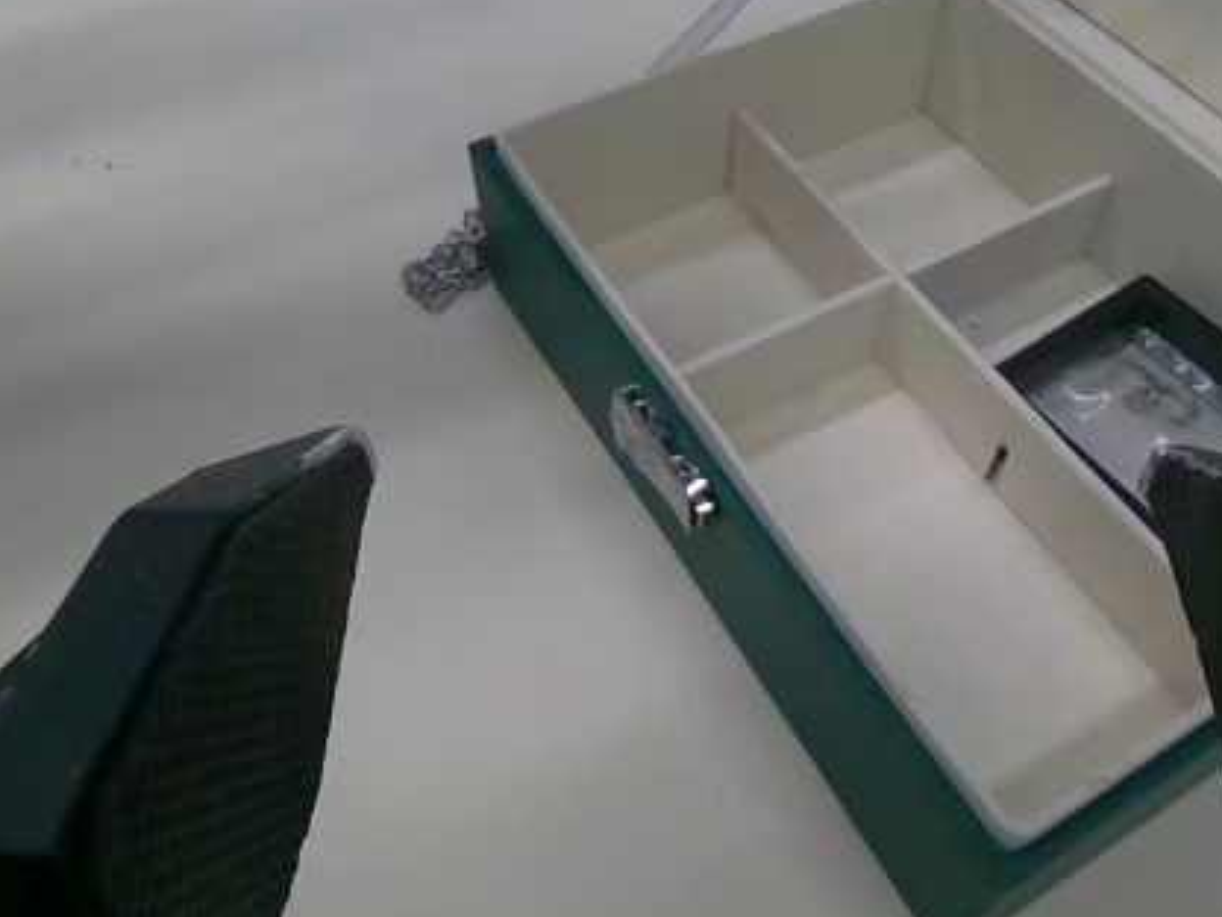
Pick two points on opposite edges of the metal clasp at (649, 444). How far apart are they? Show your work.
Actual size ~ 3.6 cm
Endpoints: (614, 397), (707, 523)
Apparent size = sqrt((707 - 614)**2 + (523 - 397)**2) = 157 px
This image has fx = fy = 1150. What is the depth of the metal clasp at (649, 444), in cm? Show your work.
Distance from the camera = focal length * actual size / apparent size = 1150 * 3.6 / 157 = 26.4 cm
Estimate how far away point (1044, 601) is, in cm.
28.2
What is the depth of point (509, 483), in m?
0.310
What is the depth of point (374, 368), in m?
0.334
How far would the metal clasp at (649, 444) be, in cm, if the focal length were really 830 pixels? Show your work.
Distance from the camera = focal length * actual size / apparent size = 830 * 3.6 / 157 = 19.0 cm
